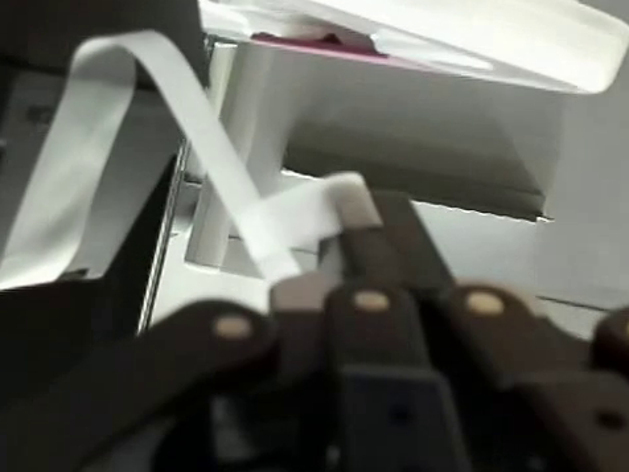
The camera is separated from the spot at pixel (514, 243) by 1284 mm.
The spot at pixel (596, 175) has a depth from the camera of 1310 mm.
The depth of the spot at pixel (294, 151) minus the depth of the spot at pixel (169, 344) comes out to 1018 mm.
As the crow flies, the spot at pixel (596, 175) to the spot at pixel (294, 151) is 426 mm.
